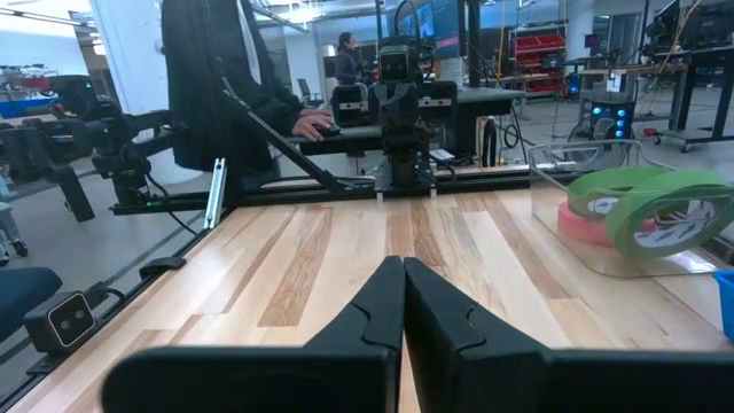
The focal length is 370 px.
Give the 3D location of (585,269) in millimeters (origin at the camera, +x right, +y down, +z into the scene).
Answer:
(262, 73, 445)

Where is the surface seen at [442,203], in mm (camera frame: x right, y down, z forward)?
(141, -8, 707)

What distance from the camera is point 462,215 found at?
64.1cm

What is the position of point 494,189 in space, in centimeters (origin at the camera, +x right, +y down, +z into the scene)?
(25.6, -3.7, 74.9)

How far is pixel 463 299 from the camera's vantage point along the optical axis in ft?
0.251

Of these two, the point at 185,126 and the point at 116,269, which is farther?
the point at 116,269

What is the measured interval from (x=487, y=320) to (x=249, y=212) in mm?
739

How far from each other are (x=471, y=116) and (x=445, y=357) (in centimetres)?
120.5

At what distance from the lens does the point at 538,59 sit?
474.6 cm

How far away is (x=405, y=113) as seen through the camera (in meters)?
0.541

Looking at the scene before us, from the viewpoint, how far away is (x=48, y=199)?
4.261 meters

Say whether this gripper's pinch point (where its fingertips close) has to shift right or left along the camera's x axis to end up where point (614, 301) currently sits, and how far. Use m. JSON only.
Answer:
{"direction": "right", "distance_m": 0.245}

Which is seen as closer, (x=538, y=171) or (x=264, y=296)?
(x=264, y=296)

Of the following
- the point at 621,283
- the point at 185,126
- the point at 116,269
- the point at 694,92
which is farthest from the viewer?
the point at 694,92

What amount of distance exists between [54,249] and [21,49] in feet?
6.845

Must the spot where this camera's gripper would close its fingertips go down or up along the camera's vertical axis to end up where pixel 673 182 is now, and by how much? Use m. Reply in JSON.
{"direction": "up", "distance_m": 0.044}

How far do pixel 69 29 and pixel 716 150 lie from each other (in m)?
6.794

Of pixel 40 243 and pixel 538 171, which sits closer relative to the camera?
pixel 538 171

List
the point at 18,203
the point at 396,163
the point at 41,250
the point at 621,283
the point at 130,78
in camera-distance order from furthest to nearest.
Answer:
the point at 18,203
the point at 130,78
the point at 41,250
the point at 396,163
the point at 621,283

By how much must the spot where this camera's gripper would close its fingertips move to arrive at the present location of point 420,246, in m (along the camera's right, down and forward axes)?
(0.066, 0.037, 0.438)

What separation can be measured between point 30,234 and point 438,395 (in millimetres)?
4331

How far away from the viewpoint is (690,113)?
455.9 centimetres

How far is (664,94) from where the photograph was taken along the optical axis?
4.865 metres

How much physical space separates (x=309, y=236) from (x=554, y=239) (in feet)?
1.222

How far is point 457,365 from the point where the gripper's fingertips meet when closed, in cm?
5.0

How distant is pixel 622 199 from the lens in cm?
40.1

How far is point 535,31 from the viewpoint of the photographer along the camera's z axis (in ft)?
15.211
